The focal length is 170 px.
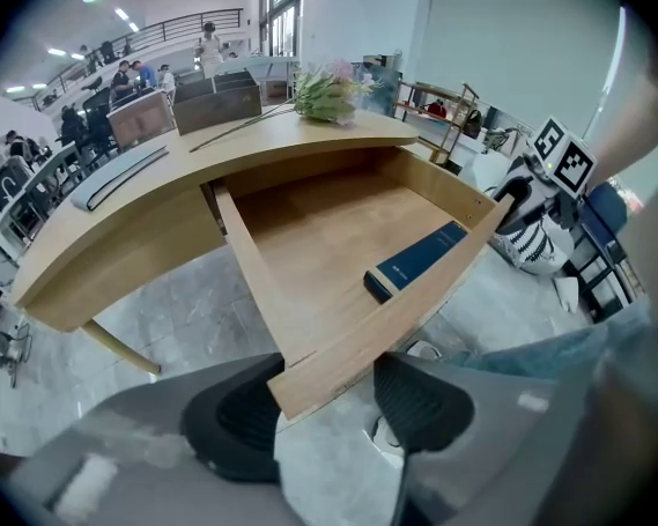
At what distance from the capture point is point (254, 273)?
94 mm

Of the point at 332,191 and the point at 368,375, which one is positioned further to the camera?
the point at 368,375

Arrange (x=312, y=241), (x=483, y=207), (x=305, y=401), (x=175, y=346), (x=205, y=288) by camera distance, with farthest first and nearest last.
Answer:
(x=205, y=288)
(x=175, y=346)
(x=483, y=207)
(x=312, y=241)
(x=305, y=401)

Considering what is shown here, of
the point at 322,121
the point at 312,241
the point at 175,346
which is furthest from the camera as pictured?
the point at 175,346

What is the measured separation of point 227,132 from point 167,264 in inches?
8.28

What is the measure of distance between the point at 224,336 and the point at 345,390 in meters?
0.372

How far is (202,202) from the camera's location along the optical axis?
18.6 centimetres

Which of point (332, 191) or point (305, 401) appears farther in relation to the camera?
point (332, 191)

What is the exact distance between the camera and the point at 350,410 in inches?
14.11

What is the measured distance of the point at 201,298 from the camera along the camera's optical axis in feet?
1.670

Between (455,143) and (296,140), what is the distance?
1830 mm

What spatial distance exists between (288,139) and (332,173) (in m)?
0.148

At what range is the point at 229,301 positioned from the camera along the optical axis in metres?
0.516

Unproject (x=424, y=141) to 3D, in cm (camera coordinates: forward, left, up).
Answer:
(138.5, -93.5, 119.0)

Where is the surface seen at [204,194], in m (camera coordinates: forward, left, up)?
(0.181, 0.154, 0.085)

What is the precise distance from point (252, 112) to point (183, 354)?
676 mm

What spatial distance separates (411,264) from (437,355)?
400 mm

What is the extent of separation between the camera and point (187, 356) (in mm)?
393

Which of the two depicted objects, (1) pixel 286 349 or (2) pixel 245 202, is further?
(2) pixel 245 202

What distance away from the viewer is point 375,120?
32.7 cm

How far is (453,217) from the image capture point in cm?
27.2

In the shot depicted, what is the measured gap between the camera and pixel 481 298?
581 millimetres

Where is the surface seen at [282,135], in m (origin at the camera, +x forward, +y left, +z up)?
(0.199, 0.061, 0.170)
